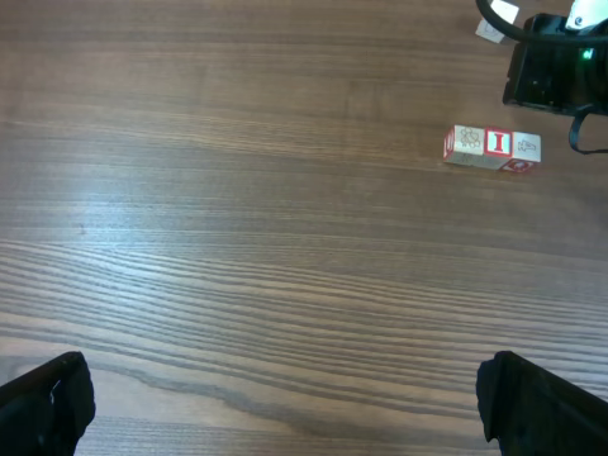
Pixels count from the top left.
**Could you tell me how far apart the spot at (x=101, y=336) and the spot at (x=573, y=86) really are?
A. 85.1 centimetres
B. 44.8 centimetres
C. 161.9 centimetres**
B. 44.8 centimetres

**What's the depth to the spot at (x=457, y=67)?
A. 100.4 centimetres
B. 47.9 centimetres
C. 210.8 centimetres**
B. 47.9 centimetres

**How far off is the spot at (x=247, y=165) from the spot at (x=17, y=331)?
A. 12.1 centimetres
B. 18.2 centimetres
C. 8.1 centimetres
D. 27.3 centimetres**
D. 27.3 centimetres

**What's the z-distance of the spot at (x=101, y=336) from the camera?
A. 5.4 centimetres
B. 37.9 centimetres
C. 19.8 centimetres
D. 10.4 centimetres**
B. 37.9 centimetres

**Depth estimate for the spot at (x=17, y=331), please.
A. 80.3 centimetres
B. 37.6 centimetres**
B. 37.6 centimetres

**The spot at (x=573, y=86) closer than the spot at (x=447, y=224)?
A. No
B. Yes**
B. Yes

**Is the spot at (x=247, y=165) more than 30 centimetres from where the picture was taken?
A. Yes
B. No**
A. Yes

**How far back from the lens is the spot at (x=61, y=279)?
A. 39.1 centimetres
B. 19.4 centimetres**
A. 39.1 centimetres

